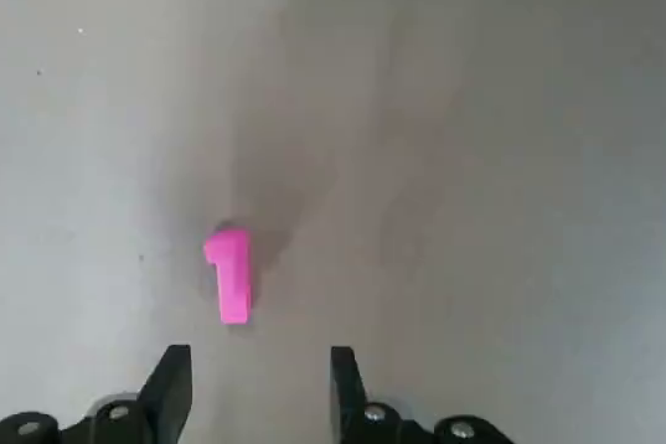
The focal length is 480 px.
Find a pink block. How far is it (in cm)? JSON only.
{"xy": [228, 246], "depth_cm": 19.1}
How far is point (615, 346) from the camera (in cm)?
20.1
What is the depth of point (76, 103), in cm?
18.9
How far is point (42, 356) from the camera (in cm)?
21.7
